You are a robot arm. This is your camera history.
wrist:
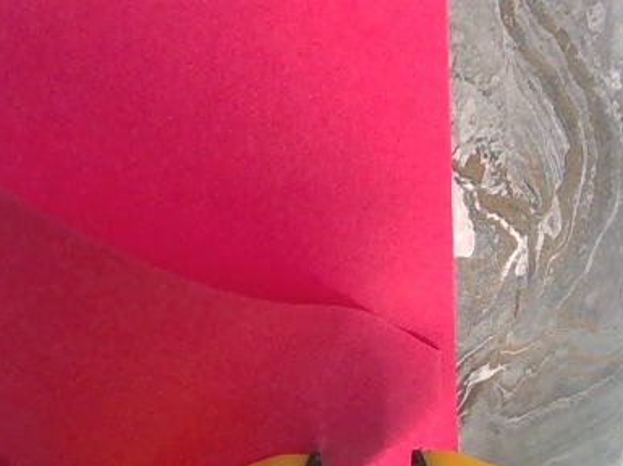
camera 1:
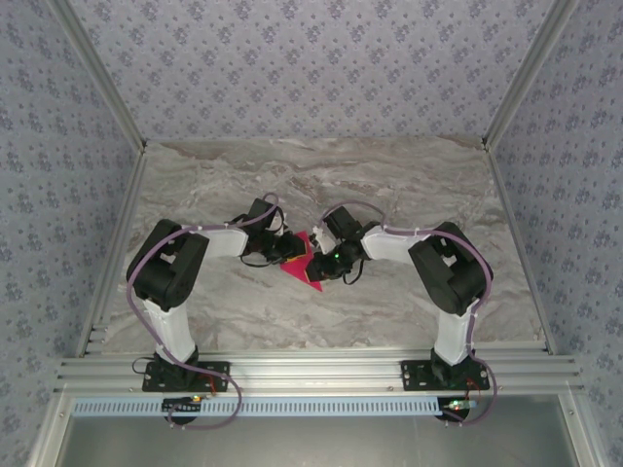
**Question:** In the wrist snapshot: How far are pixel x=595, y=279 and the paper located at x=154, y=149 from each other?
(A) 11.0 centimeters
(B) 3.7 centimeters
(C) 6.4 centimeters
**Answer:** (A) 11.0 centimeters

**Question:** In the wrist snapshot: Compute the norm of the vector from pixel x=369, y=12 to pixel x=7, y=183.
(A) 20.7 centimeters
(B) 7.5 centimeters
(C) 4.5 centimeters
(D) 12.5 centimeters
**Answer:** (C) 4.5 centimeters

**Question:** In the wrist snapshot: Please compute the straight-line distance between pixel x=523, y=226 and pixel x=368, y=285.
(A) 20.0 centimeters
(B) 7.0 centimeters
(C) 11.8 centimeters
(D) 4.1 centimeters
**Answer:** (D) 4.1 centimeters

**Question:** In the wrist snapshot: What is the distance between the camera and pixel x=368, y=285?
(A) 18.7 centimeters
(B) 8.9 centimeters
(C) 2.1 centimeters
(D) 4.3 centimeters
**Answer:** (B) 8.9 centimeters

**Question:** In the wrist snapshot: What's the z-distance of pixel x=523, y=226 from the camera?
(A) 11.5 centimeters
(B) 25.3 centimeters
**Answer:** (A) 11.5 centimeters

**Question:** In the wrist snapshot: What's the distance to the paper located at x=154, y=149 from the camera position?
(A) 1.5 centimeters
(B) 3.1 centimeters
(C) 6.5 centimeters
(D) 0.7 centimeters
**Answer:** (C) 6.5 centimeters

